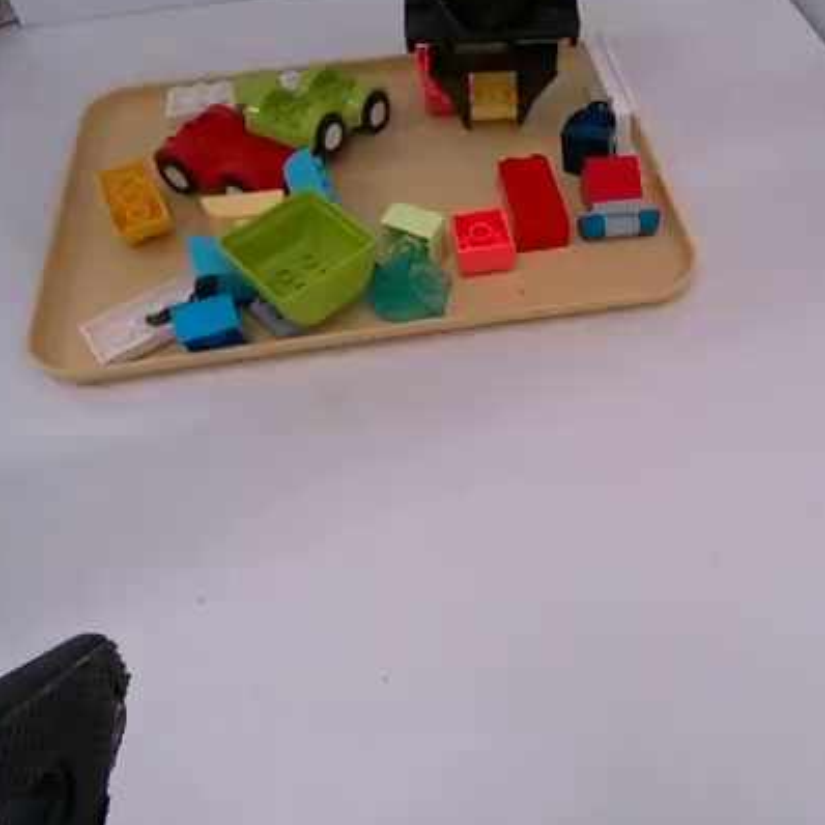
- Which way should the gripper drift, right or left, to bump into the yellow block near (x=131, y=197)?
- left
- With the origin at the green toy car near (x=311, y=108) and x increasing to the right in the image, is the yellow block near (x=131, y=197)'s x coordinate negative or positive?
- negative
